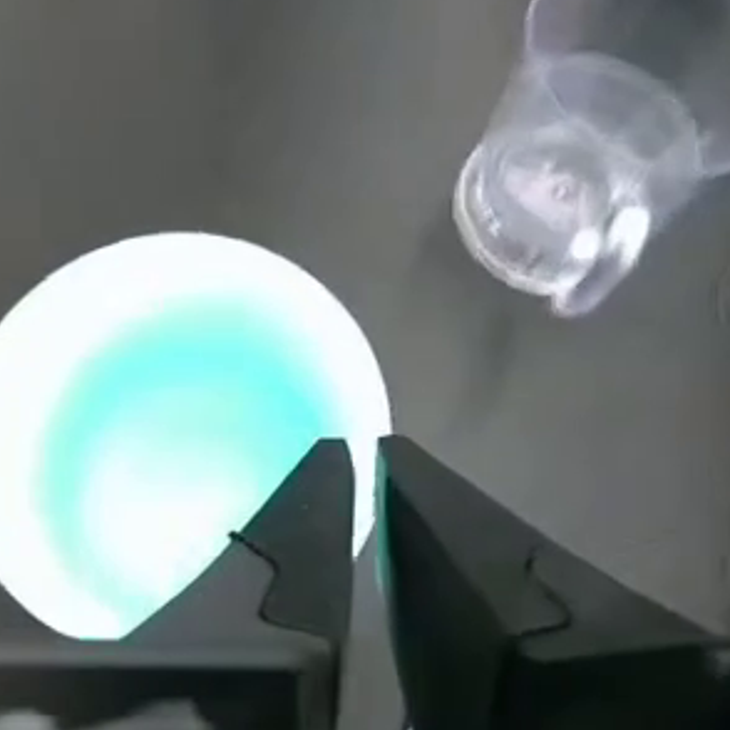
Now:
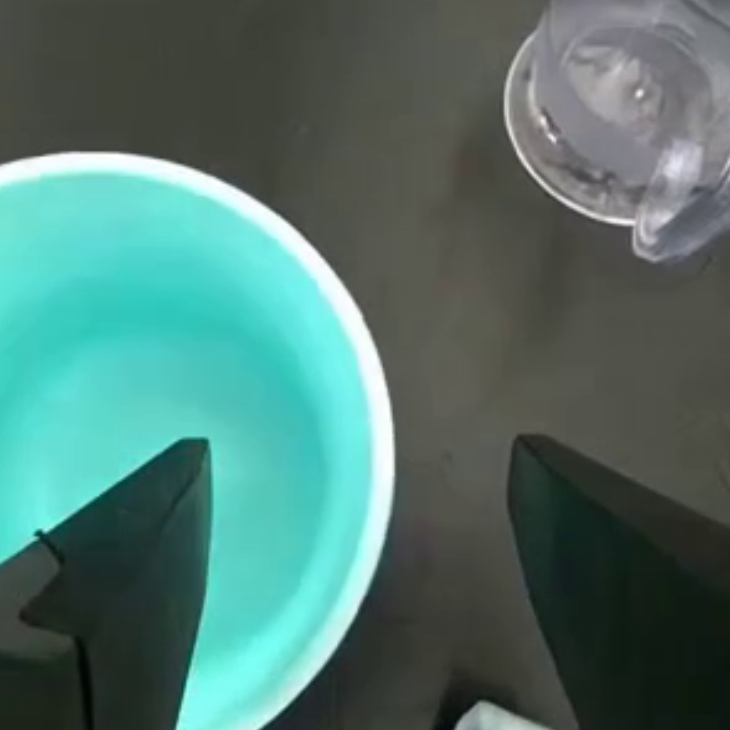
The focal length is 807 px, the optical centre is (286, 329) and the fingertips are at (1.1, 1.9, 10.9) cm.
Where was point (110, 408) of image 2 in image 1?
[167, 436]
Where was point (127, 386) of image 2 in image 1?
[183, 417]
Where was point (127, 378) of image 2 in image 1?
[182, 411]
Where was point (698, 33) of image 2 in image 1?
[599, 151]
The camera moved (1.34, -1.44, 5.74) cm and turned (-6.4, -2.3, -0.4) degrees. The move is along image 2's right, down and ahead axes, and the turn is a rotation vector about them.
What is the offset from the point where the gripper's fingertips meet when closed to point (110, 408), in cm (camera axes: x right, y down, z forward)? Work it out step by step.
In image 1: (167, 436)
Lens distortion: small
With the camera's turn undone = (167, 436) rotated by (6.4, 2.3, 0.4) degrees = (200, 344)
Disparity in x = 200 - 110 = 90 px
Pixels from centre = 200 - 286 = -86 px
Depth = (focal length × move right - pixels from centre × move ahead) / disparity = (807 × 1.34 - (-86) × 5.74) / 90 = (1081.38 - (-493.64)) / 90 = 1575.02 / 90 = 17.5 cm
Right of the camera = (x - centre x) × depth / focal length = (110 - 286) × 17.5 / 807 = -3.8 cm
Down from the camera = (y - centre y) × depth / focal length = (408 - 329) × 17.5 / 807 = 1.7 cm
Offset = (right, down, depth) - fingertips = (-3.8, 1.7, 17.5) - (1.1, 1.9, 10.9) = (-4.9, -0.2, 6.6) cm
If I closed now, would that point be between the fingertips? no
